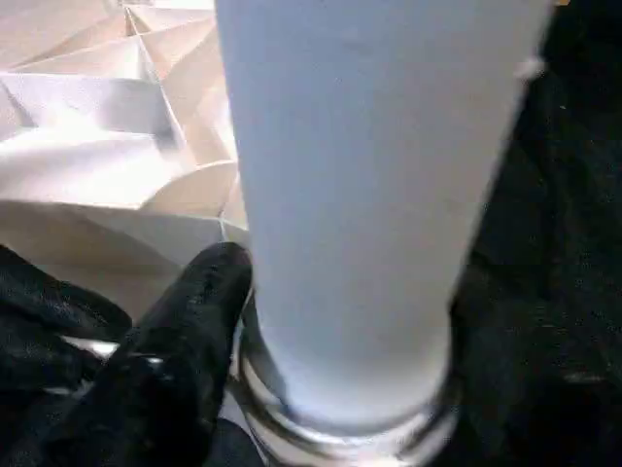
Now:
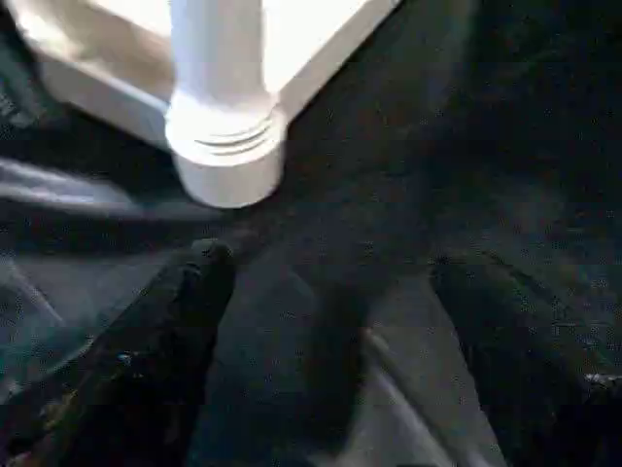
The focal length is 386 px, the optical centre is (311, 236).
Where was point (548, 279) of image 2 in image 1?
out of view
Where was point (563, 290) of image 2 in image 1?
out of view
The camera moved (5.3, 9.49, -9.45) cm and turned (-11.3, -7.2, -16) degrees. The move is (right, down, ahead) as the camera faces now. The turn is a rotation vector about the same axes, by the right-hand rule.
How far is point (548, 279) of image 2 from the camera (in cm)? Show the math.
Same point in image 1: out of view, so can't triangulate
Depth by eye: about 19.3 cm
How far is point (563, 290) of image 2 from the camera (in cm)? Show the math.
Same point in image 1: out of view, so can't triangulate
Depth by eye: about 19.1 cm
